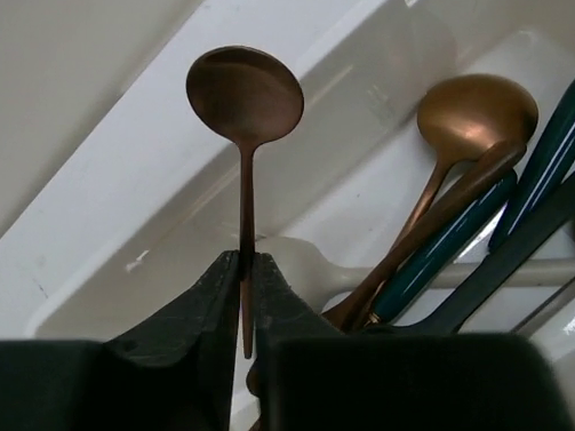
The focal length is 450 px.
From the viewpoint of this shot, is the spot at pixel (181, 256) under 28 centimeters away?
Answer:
Yes.
